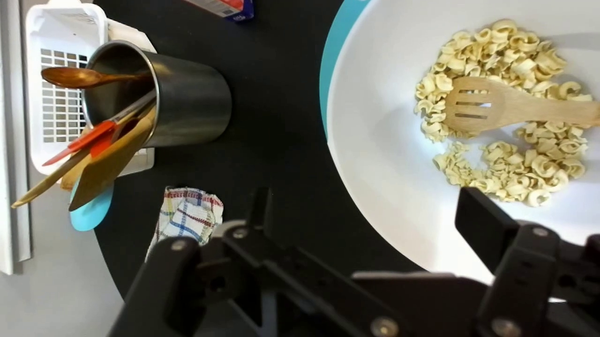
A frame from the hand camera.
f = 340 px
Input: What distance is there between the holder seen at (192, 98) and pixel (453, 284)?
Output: about 44.2 centimeters
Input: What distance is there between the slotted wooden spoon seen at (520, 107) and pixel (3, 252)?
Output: about 89.2 centimeters
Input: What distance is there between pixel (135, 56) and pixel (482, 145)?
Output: about 46.8 centimeters
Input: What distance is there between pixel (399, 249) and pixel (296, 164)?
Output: about 25.6 centimeters
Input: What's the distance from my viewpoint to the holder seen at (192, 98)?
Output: about 47.2 centimeters
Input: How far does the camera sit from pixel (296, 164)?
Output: about 52.4 centimeters
